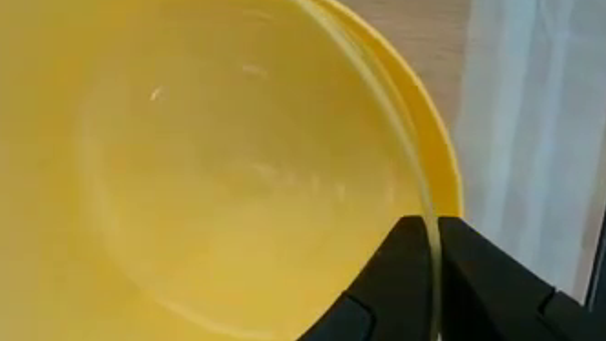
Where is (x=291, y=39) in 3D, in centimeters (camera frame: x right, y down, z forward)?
(-0.2, -2.9, 13.0)

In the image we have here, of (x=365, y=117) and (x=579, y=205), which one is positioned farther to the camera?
(x=579, y=205)

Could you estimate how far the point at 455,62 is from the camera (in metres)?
0.170

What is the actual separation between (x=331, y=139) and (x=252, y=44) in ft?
0.090

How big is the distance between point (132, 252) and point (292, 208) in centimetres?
4.5

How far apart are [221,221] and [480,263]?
0.276 ft

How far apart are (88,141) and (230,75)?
4.2cm

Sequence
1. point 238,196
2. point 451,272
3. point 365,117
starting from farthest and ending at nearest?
point 238,196 > point 365,117 > point 451,272

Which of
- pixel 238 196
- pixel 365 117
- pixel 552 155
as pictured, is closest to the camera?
pixel 365 117

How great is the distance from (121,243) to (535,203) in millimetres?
119

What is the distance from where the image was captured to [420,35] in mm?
170

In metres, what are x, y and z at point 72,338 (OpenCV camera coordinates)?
(-0.054, 0.040, 0.151)

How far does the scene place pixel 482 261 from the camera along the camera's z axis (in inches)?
3.25

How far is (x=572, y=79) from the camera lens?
162mm

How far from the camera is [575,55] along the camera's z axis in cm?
16.0

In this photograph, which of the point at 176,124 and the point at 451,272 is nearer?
the point at 451,272

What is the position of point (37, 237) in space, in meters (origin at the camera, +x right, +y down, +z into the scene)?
(-0.064, 0.016, 0.155)

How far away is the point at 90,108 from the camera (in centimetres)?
15.2

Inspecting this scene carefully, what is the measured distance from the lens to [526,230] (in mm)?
180

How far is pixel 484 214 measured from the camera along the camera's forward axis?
0.597 ft

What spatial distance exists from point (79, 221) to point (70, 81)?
0.119 feet

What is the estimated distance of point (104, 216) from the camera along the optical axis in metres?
0.160

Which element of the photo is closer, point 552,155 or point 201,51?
point 201,51
